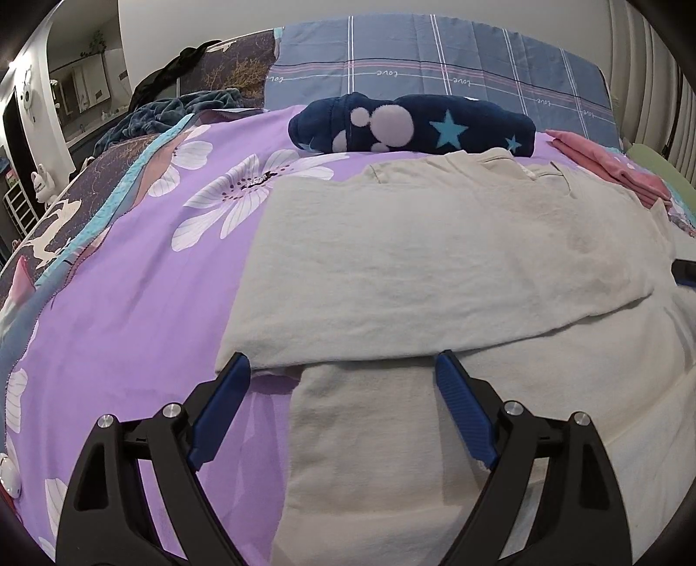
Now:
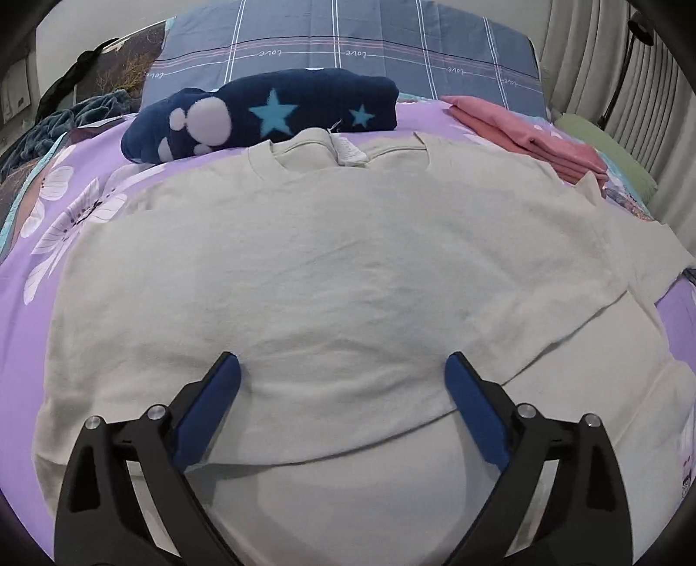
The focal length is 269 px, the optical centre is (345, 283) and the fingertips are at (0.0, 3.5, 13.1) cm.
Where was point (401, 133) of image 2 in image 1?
[542, 160]
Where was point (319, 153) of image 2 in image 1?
[515, 167]
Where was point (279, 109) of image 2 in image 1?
[454, 127]
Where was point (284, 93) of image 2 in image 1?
[456, 115]
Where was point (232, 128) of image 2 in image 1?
[413, 135]
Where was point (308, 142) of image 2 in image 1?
[503, 157]
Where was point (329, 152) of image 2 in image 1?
[519, 167]
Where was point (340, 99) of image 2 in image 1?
[499, 128]
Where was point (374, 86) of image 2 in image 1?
[520, 121]
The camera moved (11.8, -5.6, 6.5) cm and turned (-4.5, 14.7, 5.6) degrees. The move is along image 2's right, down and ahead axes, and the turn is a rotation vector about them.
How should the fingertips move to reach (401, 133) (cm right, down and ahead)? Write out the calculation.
Match in image 1: (542, 160)
Lens distortion: too large to triangulate
Estimated depth ≈ 24.3 cm
Right of the camera ≈ 5.9 cm
Down from the camera ≈ -15.6 cm
Offset = (right, down, depth) − fingertips = (5.9, -15.6, 24.3) − (0.0, 3.5, 13.1) = (5.9, -19.1, 11.2) cm
Between the fingers? no
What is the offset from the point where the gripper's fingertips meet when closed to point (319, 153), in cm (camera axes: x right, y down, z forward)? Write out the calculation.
Match in image 1: (515, 167)
Lens distortion: too large to triangulate
Estimated depth ≈ 17.4 cm
Right of the camera ≈ -1.8 cm
Down from the camera ≈ -9.2 cm
Offset = (right, down, depth) − fingertips = (-1.8, -9.2, 17.4) − (0.0, 3.5, 13.1) = (-1.8, -12.7, 4.3) cm
Between the fingers? no
